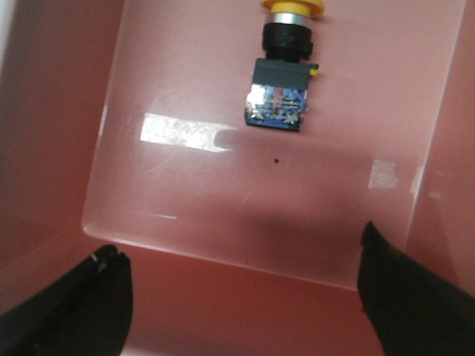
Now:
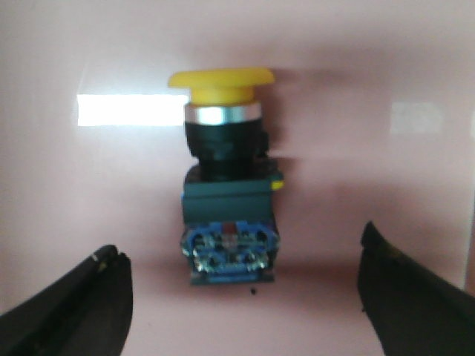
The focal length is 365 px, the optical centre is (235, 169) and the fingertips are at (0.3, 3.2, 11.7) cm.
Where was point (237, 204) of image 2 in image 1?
[287, 76]
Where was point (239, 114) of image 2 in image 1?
[301, 21]
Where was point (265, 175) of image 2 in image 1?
[307, 64]
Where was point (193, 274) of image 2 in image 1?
[249, 118]
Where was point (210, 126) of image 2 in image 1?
[282, 23]
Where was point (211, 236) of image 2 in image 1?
[266, 94]
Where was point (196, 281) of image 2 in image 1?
[250, 122]
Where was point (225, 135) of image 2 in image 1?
[290, 30]
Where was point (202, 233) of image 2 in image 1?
[261, 91]
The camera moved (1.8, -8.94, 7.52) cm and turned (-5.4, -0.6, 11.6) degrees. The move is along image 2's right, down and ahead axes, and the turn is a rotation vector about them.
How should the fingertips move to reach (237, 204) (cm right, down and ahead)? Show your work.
In image 1: (287, 76)
Lens distortion: small
Corrected for the turn = (287, 76) rotated by (5.4, 0.6, -11.6) degrees = (269, 29)
Parallax in y = 29 - 204 = -175 px
Pixels from centre = 29 - 169 = -140 px
Depth = (focal length × move down - pixels from centre × move ahead) / parallax = (365 × (-8.94) - (-140) × 7.52) / (-175) = (-3263.1 - (-1052.8)) / (-175) = -2210.3 / (-175) = 12.6 cm
Right of the camera = (x - centre x) × depth / focal length = (237 - 235) × 12.6 / 365 = 0.1 cm
Down from the camera = (y - centre y) × depth / focal length = (204 - 169) × 12.6 / 365 = 1.2 cm
Offset = (right, down, depth) - fingertips = (0.1, 1.2, 12.6) - (0.3, 3.2, 11.7) = (-0.2, -2.0, 0.9) cm
Would closing now pinch that exact spot? no
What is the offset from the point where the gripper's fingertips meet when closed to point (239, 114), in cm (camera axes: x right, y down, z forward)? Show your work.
In image 1: (301, 21)
Lens distortion: small
Corrected for the turn = (301, 21) rotated by (5.4, 0.6, -11.6) degrees = (272, -32)
Parallax in y = -32 - 114 = -146 px
Pixels from centre = -32 - 169 = -201 px
Depth = (focal length × move down - pixels from centre × move ahead) / parallax = (365 × (-8.94) - (-201) × 7.52) / (-146) = (-3263.1 - (-1511.52)) / (-146) = -1751.58 / (-146) = 12.0 cm
Right of the camera = (x - centre x) × depth / focal length = (239 - 235) × 12.0 / 365 = 0.1 cm
Down from the camera = (y - centre y) × depth / focal length = (114 - 169) × 12.0 / 365 = -1.8 cm
Offset = (right, down, depth) - fingertips = (0.1, -1.8, 12.0) - (0.3, 3.2, 11.7) = (-0.2, -5.0, 0.3) cm
Would closing now pinch that exact spot? no
